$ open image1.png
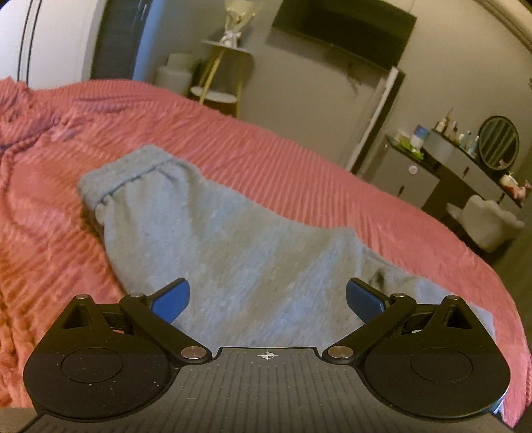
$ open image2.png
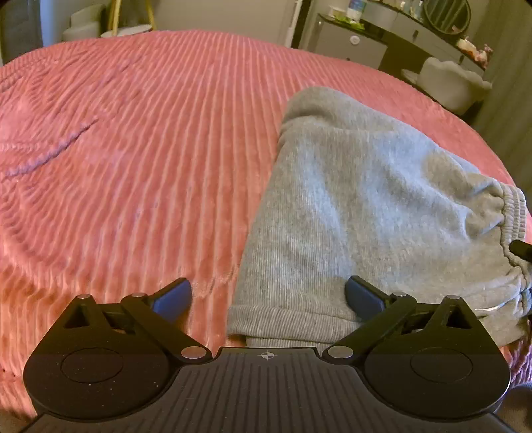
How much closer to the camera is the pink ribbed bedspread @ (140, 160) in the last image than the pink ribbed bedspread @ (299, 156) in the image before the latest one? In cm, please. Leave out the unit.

42.5

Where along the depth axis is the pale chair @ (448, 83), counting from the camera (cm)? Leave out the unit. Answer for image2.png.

100.8

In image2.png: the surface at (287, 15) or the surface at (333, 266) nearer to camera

surface at (333, 266)

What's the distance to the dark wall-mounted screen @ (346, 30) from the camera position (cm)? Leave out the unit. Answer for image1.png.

143.2

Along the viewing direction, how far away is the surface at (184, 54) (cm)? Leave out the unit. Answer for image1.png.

189.3

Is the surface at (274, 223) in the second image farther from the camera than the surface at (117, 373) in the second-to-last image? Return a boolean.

True

